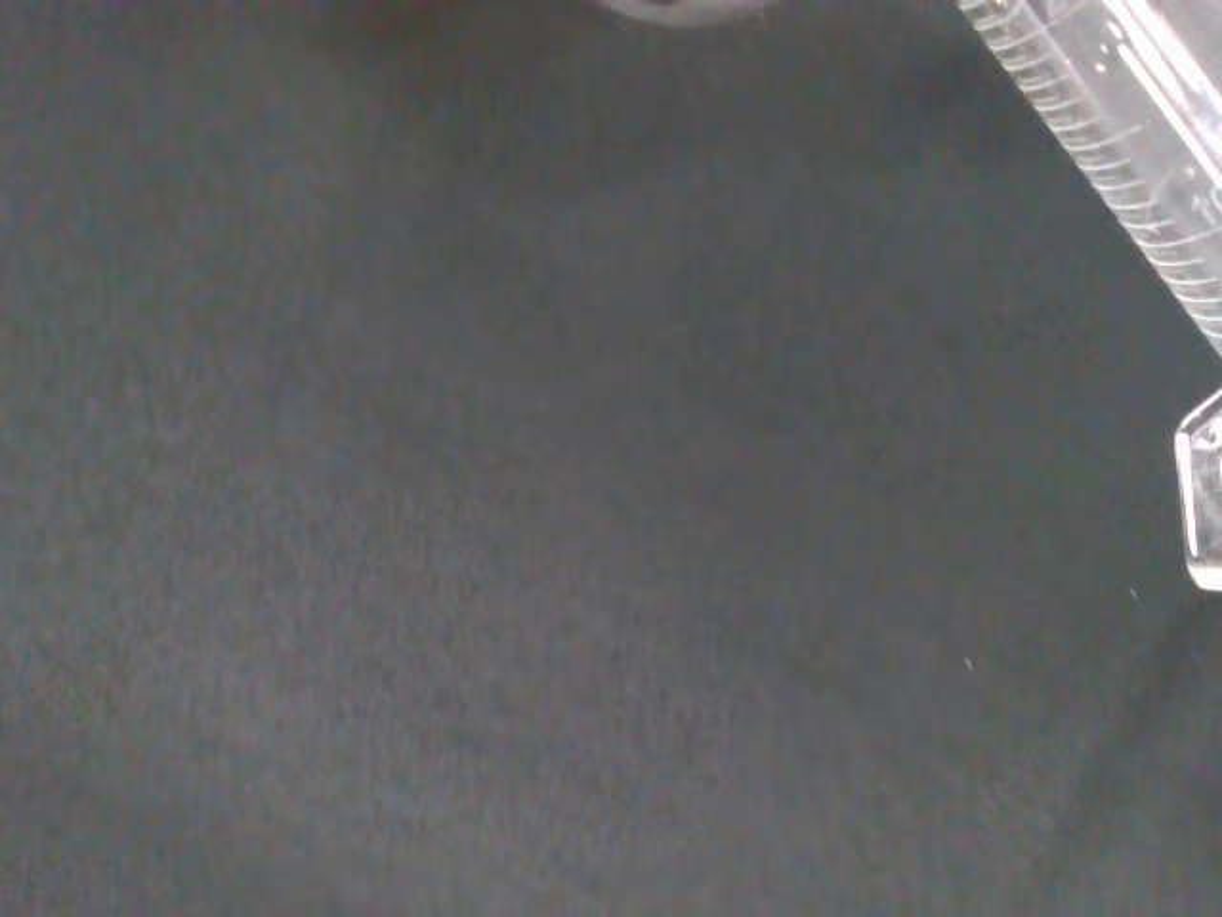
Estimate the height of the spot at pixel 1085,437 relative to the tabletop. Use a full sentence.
Relative to the tabletop, the height of the spot at pixel 1085,437 is 0 mm.
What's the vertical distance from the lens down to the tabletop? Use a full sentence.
The lens's height over the tabletop is 292 mm.
